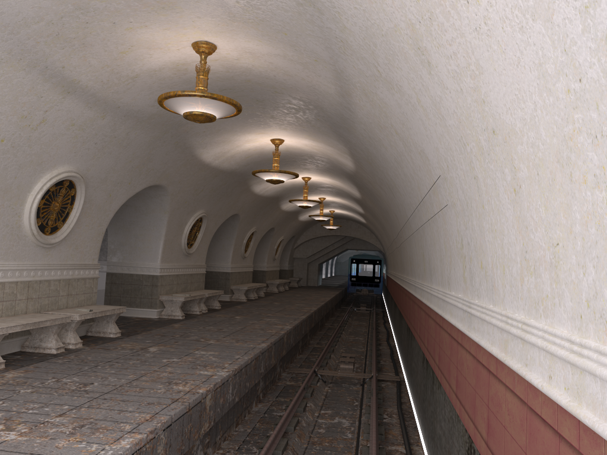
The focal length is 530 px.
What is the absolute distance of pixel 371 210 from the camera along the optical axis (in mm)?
16972

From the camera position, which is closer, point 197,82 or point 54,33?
point 54,33

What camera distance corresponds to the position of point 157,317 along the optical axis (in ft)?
39.5

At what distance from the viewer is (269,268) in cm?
2458

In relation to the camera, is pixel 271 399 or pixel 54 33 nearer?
pixel 54 33

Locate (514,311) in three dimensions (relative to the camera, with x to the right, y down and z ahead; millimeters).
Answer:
(1038, 415, 2582)

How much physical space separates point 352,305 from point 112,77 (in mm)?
24315

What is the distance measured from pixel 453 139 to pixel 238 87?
16.8ft

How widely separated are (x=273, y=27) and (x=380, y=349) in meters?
11.9

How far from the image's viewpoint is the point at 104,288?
480 inches

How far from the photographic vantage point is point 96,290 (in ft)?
30.6

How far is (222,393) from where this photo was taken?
632 cm

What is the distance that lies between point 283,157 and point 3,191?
7236 mm

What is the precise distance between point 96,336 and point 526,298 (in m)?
8.08

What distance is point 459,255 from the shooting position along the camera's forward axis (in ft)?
13.8

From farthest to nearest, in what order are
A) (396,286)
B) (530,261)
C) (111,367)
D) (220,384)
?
(396,286)
(111,367)
(220,384)
(530,261)

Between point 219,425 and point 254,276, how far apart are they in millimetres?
17244

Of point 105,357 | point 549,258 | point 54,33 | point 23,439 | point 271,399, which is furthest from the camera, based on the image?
point 271,399

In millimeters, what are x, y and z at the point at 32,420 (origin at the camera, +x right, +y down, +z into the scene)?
(-2264, 1616, 4388)

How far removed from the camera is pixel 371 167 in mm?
9524

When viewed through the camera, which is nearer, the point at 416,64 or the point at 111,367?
the point at 416,64

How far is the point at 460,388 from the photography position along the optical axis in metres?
4.08

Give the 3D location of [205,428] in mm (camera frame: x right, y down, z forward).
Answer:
(-1066, 2186, 5711)
